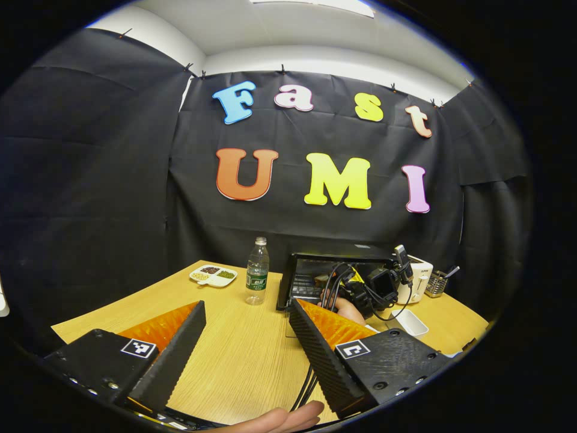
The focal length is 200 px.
Measure the straight-line distance from the point at (381,181) to the table at (242,355).
A: 516mm
B: 1927mm
C: 997mm
Answer:
C: 997mm
Is it the table at (242,355) or the point at (224,204) that's closer to the camera?
A: the table at (242,355)
B: the point at (224,204)
Answer:
A: the table at (242,355)
Of the point at (180,358) and the point at (262,263), which has the smaller depth?
A: the point at (262,263)
B: the point at (180,358)
Answer:
B: the point at (180,358)
How far is the point at (206,144) beyond the point at (97,239) as seen from the camera?
A: 398mm
B: 251mm
Answer:
A: 398mm
For the point at (381,181) and the point at (267,288), whose distance to the camera is larger?
A: the point at (381,181)
B: the point at (267,288)
Answer:
A: the point at (381,181)
